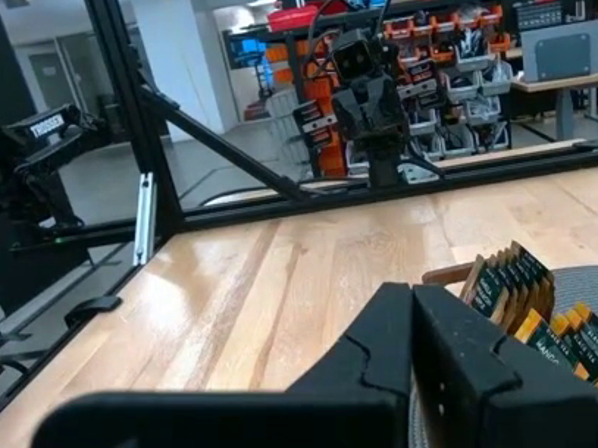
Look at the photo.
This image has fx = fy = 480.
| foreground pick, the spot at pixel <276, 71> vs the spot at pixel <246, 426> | the spot at pixel <246, 426> |
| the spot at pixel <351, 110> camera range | 56 cm |
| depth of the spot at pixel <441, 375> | 8 cm |
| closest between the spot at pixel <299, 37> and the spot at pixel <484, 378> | the spot at pixel <484, 378> |
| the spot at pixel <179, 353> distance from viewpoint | 47 cm |
